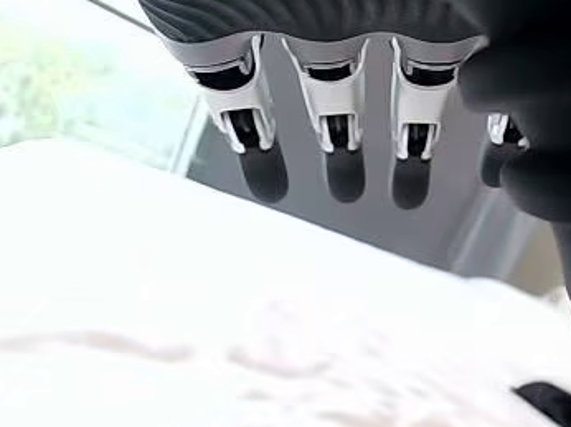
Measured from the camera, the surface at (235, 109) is 15.2cm away.
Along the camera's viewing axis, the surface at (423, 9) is 8.7cm out.
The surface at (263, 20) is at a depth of 9.8cm.
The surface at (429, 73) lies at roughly 13.7cm from the camera.
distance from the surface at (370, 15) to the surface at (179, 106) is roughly 153.1cm
